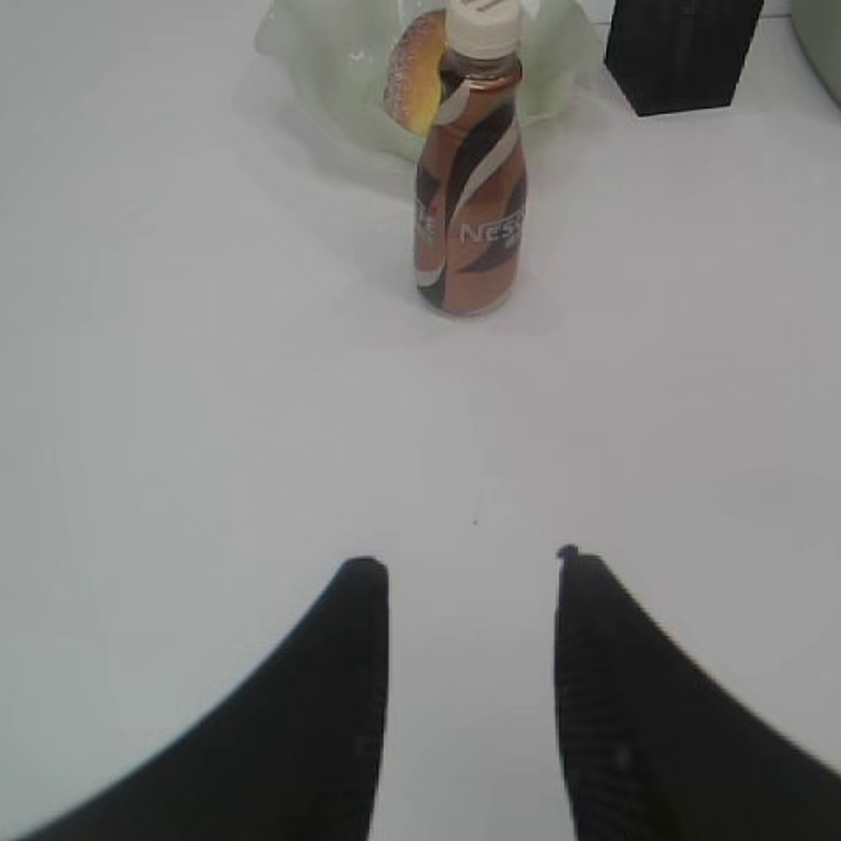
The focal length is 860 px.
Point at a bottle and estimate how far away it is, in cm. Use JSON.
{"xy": [473, 162], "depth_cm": 40.4}
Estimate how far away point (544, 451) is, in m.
0.426
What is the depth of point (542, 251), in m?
0.514
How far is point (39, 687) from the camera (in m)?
0.345
